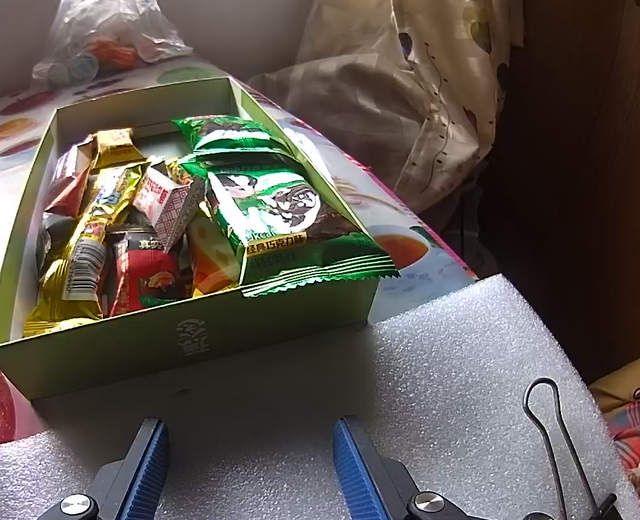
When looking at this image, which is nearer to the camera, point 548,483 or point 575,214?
point 548,483

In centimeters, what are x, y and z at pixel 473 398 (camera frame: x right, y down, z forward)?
(6.0, 4.9, 13.5)

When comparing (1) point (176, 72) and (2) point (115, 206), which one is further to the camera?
(1) point (176, 72)

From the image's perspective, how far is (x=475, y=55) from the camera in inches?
20.46

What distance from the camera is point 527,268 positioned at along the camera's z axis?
77.6 centimetres

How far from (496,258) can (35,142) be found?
835 millimetres

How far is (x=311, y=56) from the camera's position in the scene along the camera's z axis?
67.0 cm

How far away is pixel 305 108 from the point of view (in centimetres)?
61.8

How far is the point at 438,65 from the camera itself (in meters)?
0.53

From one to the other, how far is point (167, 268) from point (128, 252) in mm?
18

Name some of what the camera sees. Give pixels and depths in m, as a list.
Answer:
- long gold foil bar [83, 248]: 0.149 m
- red packet [144, 277]: 0.148 m
- large green chocolate-wafer packet [282, 222]: 0.142 m
- shallow green cardboard box [185, 341]: 0.129 m

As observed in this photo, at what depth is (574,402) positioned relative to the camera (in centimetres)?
13.8

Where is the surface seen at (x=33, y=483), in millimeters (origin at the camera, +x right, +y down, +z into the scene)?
(-94, 72, 89)

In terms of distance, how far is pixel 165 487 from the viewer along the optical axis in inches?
4.00

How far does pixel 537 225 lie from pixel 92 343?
2.698 feet

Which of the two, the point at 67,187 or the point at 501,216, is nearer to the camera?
the point at 67,187

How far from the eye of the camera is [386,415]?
0.421 ft

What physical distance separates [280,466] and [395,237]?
0.13 meters
